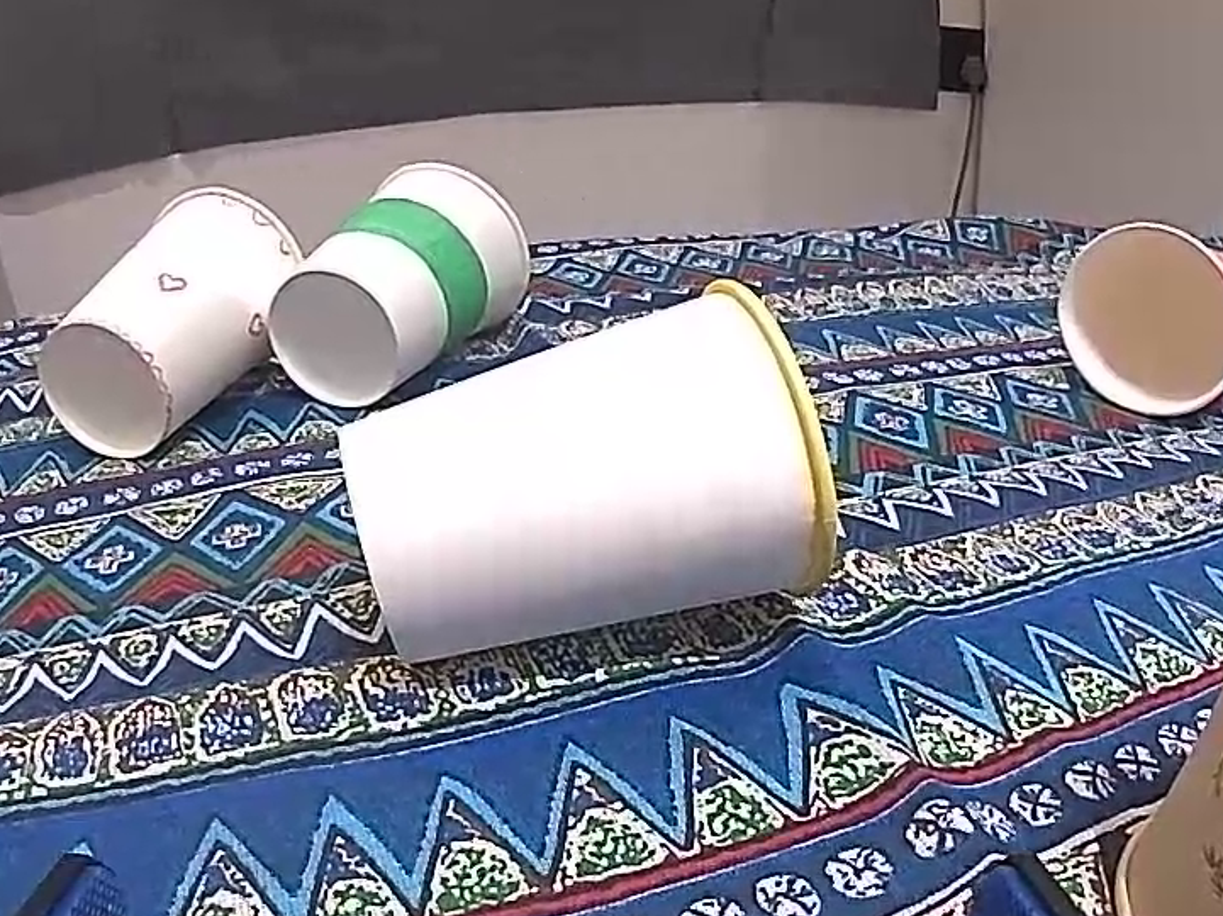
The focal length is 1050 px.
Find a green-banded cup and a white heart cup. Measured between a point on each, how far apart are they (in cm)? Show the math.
Green-banded cup: at (399, 284), depth ≈ 34.3 cm
White heart cup: at (161, 314), depth ≈ 31.9 cm
Offset in the image plane ≈ 7.7 cm
Depth offset = 34.3 − 31.9 = 2.4 cm
Distance = √(offset in the image plane² + depth offset²) = √(7.7² + 2.4²) = 8.1 cm
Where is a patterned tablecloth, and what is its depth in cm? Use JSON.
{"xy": [377, 821], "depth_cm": 18.9}
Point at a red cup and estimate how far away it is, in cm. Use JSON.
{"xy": [1161, 314], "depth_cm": 33.6}
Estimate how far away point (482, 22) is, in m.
1.04
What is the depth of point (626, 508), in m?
0.20
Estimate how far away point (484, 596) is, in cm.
20.4
